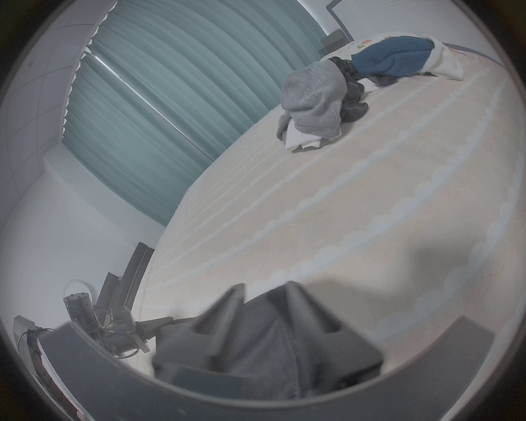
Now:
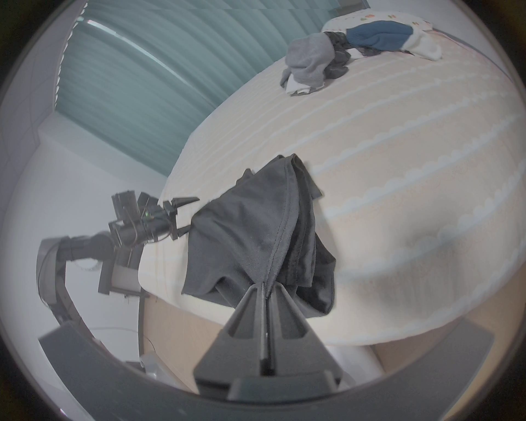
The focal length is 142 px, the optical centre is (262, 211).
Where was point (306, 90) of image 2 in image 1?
[316, 144]
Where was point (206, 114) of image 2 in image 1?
[204, 167]
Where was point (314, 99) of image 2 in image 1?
[331, 159]
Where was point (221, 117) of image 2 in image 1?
[214, 175]
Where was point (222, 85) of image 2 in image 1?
[219, 138]
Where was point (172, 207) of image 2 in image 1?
[133, 325]
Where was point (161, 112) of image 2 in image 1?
[161, 163]
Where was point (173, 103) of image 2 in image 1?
[172, 155]
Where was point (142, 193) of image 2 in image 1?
[140, 243]
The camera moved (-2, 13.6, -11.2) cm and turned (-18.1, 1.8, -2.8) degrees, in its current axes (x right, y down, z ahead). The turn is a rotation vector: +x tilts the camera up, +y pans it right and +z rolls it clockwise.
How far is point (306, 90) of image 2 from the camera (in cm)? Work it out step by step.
In image 1: (316, 144)
Lens distortion: too large to triangulate
Estimated depth ~ 29.5 cm
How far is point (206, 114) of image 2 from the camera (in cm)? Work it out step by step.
In image 1: (204, 167)
Lens distortion: too large to triangulate
Estimated depth ~ 140.6 cm
